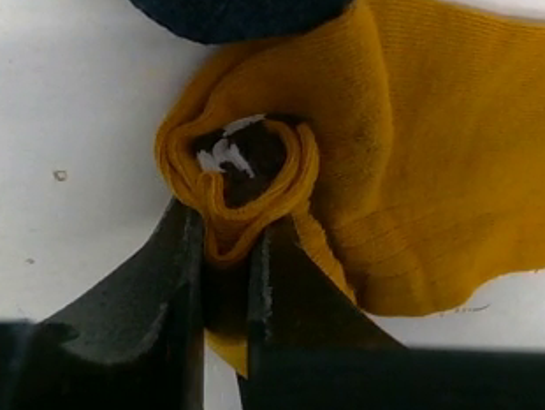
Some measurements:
If I'm looking through this camera, how far away is the spot at pixel (331,212)? Reply in plain English.
=> Roughly 0.162 meters from the viewpoint.
Depth to the spot at pixel (296,13), please. Reply in plain English.
=> Depth: 0.124 meters.
Distance of the spot at pixel (461,139) from camera < 0.4 meters? (yes/no)
=> yes
Compare the spot at pixel (370,303) with the spot at pixel (57,173): which one is closer to the camera? Reply in plain English.
=> The closer one is the spot at pixel (57,173).
How far does the camera sit from the spot at pixel (69,201)? Reply in plain English.
=> Close to 0.149 meters.
For this image, is the spot at pixel (361,125) less than 0.1 meters away from the camera? (yes/no)
=> no
